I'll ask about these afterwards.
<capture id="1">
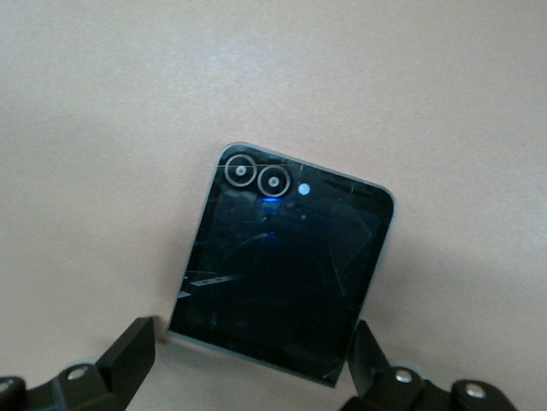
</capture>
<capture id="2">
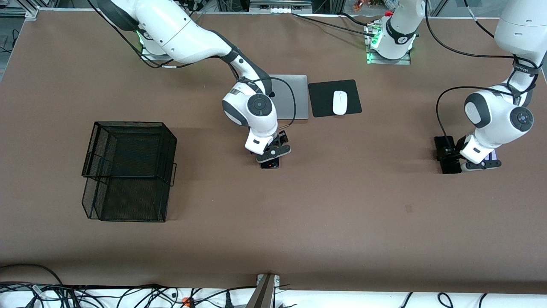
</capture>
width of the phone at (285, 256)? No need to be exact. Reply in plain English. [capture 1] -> 3 in
